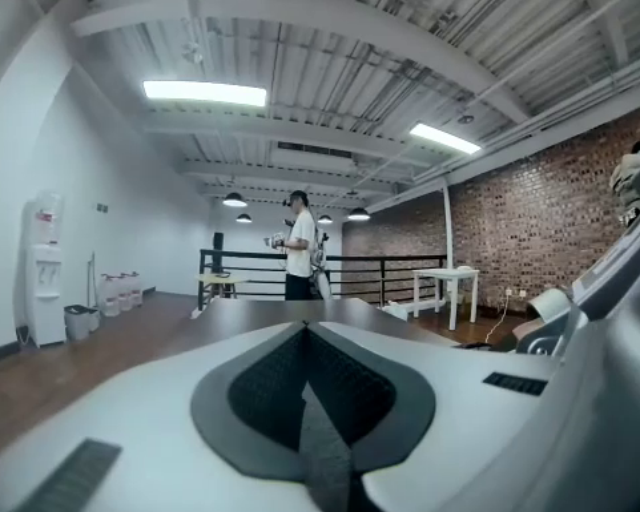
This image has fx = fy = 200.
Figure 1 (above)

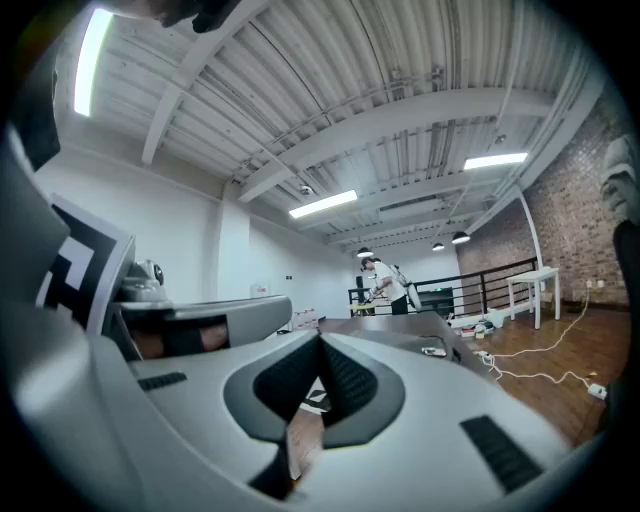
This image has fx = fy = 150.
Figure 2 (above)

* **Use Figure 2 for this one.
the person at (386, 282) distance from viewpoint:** 6.9 feet
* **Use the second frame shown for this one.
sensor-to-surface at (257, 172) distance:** 7.4 feet
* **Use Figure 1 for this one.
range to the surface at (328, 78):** 6.0 feet
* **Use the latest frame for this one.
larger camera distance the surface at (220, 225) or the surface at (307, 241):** The surface at (307, 241)
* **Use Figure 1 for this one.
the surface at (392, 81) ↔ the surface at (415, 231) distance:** 12.3 feet
